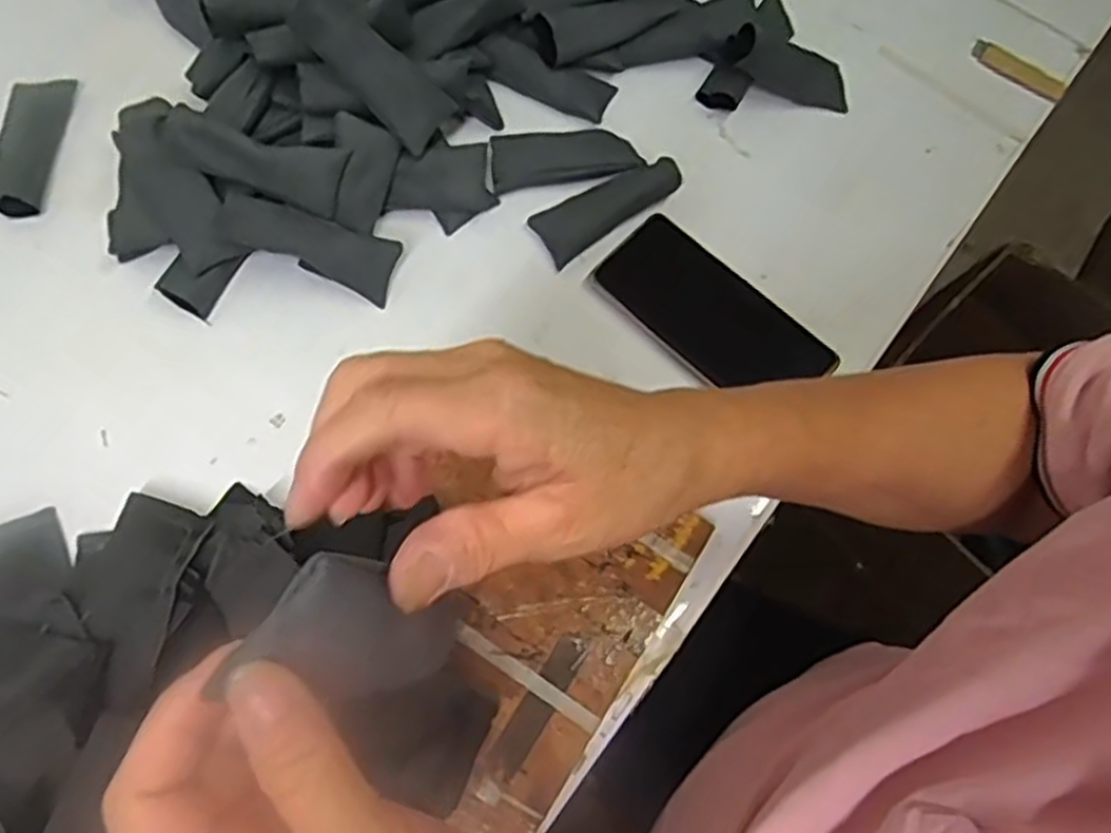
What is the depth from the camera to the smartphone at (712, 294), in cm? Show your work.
Edge pixels: (636, 229), (821, 376)
Actual size parallel to the image plane ≈ 15.6 cm
Size in the image = √((821 − 636)² + (376 − 229)²) = 236 px
Focal length ≈ 800 px
Depth = focal length × actual size ÷ size in the image = 800 × 15.6 ÷ 236 = 52.9 cm
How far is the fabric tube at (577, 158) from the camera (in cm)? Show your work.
Edge pixels: (491, 177), (644, 161)
Actual size parallel to the image plane ≈ 10.8 cm
Size in the image = √((644 − 491)² + (177 − 161)²) = 154 px
Depth = focal length × actual size ÷ size in the image = 800 × 10.8 ÷ 154 = 56.1 cm
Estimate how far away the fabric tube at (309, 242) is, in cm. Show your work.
Edge pixels: (218, 219), (391, 275)
Actual size parallel to the image plane ≈ 11.5 cm
Size in the image = √((391 − 218)² + (275 − 219)²) = 182 px
Depth = focal length × actual size ÷ size in the image = 800 × 11.5 ÷ 182 = 50.5 cm
